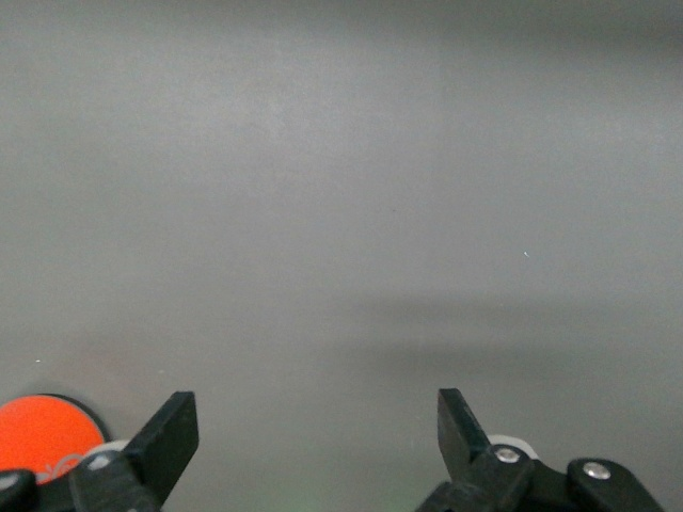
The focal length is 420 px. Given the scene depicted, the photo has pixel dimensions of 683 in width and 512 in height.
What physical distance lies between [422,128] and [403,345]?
296 millimetres

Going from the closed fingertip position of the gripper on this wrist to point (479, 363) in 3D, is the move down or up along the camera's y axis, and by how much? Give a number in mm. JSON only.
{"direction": "down", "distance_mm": 84}

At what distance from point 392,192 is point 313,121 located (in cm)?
13.9

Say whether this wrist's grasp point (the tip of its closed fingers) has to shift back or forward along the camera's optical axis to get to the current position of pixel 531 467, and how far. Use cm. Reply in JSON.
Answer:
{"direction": "back", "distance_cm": 6.5}

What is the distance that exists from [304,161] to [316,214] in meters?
0.072

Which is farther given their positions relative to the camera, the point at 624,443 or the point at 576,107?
the point at 624,443

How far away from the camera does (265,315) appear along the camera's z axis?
58.4 cm

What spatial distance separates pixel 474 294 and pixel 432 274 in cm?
6.5

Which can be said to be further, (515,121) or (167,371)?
(167,371)

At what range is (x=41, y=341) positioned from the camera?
60.0 cm

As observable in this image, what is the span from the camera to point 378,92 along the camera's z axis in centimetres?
53.0

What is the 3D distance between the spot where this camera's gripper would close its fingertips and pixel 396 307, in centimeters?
42.1

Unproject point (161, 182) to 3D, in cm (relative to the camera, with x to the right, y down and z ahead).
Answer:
(-24.8, -10.5, 55.7)

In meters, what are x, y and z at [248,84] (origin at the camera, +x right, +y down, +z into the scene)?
(-0.125, -0.228, 0.533)

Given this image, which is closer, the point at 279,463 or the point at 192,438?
the point at 192,438

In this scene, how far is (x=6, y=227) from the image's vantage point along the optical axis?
57.3 centimetres

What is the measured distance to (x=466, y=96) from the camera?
52.8 centimetres

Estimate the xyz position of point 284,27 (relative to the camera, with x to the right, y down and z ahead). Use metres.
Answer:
(-0.077, -0.296, 0.520)

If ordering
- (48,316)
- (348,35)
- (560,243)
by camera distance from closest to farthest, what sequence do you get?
1. (348,35)
2. (560,243)
3. (48,316)

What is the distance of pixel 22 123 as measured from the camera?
1.799 feet

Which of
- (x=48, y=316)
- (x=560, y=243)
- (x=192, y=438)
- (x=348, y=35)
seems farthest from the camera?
(x=48, y=316)

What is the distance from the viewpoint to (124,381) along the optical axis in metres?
0.608

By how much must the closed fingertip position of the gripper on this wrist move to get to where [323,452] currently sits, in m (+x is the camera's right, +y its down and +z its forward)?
(-0.021, 0.226, 0.453)

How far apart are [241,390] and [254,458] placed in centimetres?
11.0

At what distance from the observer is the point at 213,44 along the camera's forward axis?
0.526 m

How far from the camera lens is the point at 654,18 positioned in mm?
507

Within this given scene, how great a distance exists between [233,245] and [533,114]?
0.432 metres
